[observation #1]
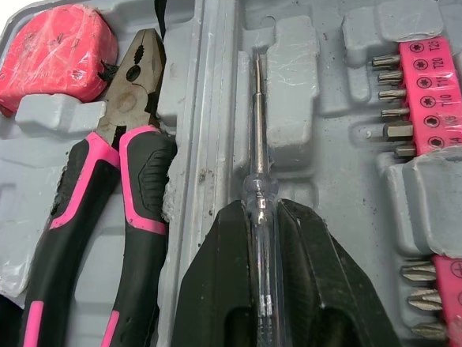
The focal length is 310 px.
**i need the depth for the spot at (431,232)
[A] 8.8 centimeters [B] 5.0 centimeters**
[A] 8.8 centimeters

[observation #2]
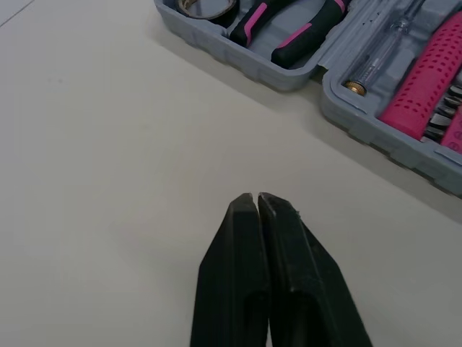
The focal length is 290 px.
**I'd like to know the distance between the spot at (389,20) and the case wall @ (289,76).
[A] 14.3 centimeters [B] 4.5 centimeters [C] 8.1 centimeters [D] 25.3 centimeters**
[C] 8.1 centimeters

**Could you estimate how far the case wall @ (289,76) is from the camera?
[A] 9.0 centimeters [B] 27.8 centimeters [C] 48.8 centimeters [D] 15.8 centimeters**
[D] 15.8 centimeters

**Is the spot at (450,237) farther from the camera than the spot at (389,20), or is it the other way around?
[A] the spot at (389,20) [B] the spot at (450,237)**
[A] the spot at (389,20)

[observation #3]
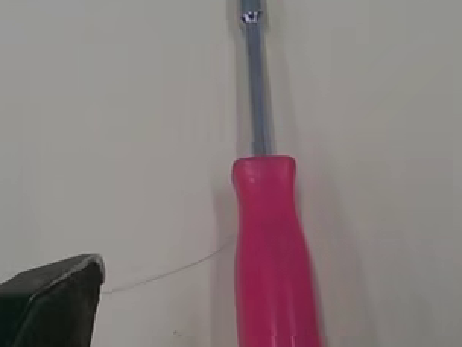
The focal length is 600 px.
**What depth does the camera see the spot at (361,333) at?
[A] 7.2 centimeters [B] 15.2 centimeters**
[B] 15.2 centimeters

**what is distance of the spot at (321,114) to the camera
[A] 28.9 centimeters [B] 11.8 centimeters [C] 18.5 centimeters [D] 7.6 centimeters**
[C] 18.5 centimeters

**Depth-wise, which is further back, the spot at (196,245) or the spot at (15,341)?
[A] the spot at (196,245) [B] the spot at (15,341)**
[A] the spot at (196,245)

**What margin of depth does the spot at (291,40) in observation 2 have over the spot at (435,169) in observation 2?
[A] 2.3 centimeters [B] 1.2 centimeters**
[A] 2.3 centimeters

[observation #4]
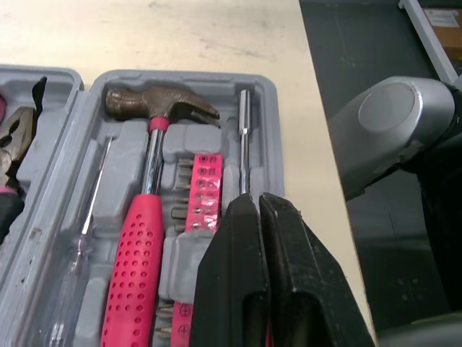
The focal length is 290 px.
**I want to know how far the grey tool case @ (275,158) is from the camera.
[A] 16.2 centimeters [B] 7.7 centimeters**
[A] 16.2 centimeters

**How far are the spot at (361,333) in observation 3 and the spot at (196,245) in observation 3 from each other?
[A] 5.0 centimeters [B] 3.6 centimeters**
[A] 5.0 centimeters

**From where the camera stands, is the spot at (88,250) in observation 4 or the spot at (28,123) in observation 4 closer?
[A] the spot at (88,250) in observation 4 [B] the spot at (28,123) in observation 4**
[A] the spot at (88,250) in observation 4

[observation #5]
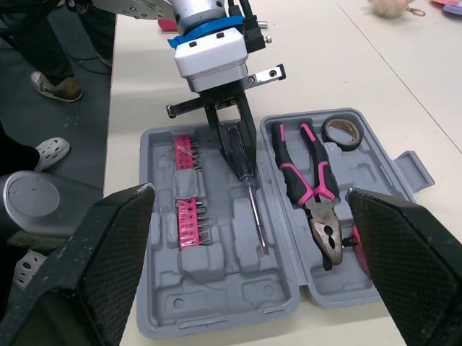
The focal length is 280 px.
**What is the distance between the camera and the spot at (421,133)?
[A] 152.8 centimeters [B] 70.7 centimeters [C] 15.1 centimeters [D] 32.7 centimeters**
[D] 32.7 centimeters

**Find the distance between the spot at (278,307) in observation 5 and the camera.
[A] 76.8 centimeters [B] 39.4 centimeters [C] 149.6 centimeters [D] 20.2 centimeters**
[D] 20.2 centimeters

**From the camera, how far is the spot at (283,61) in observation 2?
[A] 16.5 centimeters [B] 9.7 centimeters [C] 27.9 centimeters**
[A] 16.5 centimeters

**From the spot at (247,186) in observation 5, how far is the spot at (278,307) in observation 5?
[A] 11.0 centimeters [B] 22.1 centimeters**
[A] 11.0 centimeters

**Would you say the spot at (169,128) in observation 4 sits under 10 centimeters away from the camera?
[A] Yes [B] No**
[B] No

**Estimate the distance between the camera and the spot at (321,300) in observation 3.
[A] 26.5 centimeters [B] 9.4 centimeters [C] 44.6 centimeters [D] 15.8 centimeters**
[D] 15.8 centimeters

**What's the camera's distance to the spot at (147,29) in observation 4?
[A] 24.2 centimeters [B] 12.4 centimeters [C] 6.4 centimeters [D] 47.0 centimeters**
[A] 24.2 centimeters

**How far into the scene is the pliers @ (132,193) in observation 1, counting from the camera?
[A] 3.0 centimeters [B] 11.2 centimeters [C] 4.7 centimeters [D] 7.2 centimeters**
[B] 11.2 centimeters

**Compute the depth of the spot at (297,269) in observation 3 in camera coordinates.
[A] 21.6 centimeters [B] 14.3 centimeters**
[B] 14.3 centimeters

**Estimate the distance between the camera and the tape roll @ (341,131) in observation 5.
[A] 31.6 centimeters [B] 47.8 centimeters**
[A] 31.6 centimeters

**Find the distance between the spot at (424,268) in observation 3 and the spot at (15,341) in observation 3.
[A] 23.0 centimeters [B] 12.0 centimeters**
[B] 12.0 centimeters

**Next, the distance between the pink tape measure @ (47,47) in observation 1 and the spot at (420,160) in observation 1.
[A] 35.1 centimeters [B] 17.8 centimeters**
[B] 17.8 centimeters

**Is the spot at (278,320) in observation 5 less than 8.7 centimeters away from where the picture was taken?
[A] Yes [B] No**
[B] No

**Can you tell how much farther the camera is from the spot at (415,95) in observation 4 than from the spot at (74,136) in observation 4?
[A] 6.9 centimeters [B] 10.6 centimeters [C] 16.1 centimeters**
[B] 10.6 centimeters

